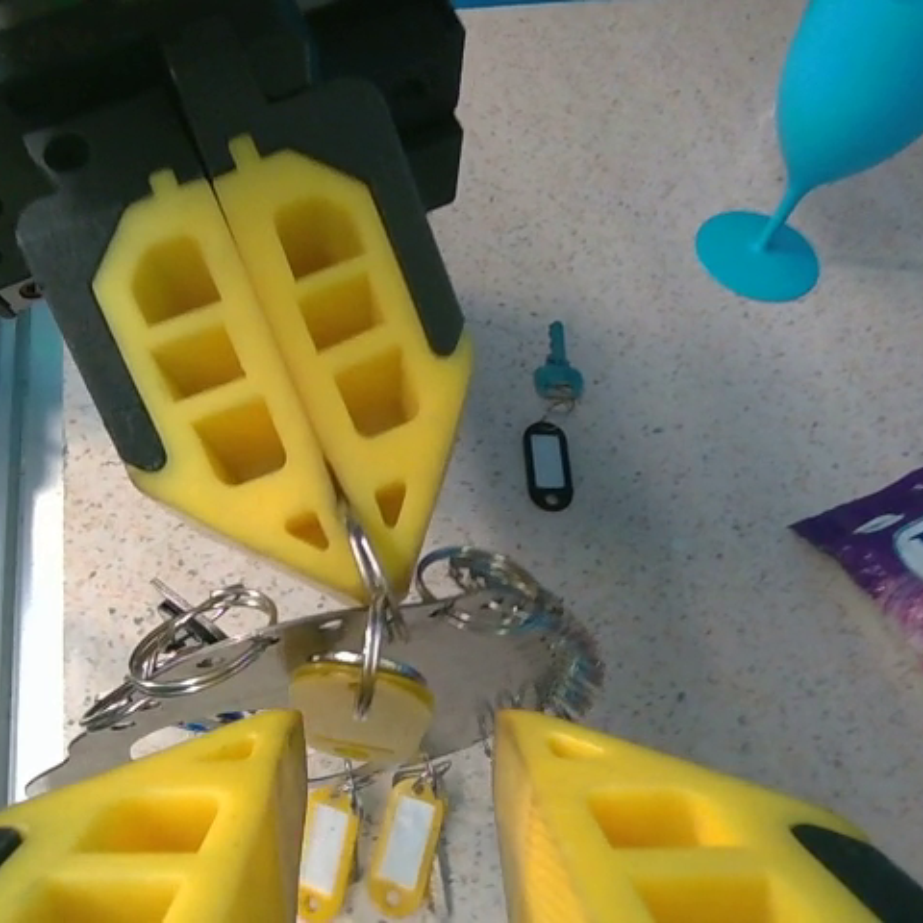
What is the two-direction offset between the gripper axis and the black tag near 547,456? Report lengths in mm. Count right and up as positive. 76, -88
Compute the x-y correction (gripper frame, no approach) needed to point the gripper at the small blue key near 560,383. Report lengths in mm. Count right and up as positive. 87, -63
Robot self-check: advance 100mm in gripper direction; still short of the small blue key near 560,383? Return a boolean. true
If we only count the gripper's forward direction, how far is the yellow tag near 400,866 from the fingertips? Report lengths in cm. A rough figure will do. 12
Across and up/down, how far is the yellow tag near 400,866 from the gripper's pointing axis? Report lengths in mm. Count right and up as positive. 2, -186
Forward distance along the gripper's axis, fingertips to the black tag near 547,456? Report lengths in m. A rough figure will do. 0.27
